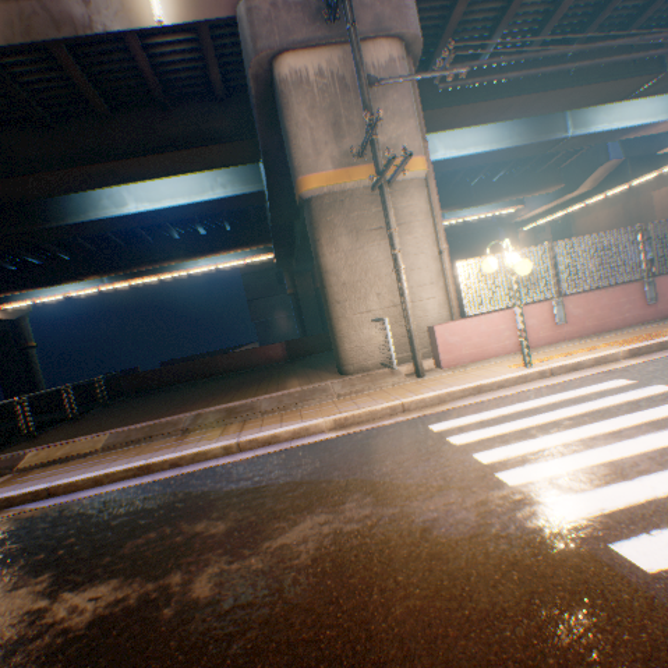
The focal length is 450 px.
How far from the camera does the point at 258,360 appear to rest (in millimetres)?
20007

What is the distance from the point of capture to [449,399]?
302 inches

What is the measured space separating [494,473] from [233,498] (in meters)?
2.99

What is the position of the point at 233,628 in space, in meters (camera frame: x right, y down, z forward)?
(-0.66, 1.93, 2.83)

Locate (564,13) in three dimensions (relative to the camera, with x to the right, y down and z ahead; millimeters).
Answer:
(7002, -9680, 13971)

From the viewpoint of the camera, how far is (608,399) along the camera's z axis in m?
5.96

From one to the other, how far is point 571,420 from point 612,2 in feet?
49.3

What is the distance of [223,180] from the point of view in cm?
2012

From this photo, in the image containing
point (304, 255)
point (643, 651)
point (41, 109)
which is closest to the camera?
point (643, 651)

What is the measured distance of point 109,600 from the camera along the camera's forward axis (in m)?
3.52

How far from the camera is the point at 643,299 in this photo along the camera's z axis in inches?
407

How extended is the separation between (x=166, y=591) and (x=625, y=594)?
3.20 meters

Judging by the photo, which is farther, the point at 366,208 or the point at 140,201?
the point at 140,201

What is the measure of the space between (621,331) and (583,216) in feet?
122

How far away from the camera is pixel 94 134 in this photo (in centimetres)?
1437

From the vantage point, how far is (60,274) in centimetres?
2994

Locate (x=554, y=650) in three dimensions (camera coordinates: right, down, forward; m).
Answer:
(1.10, 1.58, 2.12)

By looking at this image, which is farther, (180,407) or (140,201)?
(140,201)

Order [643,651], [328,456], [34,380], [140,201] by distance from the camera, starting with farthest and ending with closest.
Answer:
1. [34,380]
2. [140,201]
3. [328,456]
4. [643,651]

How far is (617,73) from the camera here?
16283 millimetres

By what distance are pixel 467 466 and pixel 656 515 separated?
1837mm

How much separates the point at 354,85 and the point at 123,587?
11.1 metres

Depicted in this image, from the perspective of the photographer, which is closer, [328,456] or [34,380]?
[328,456]
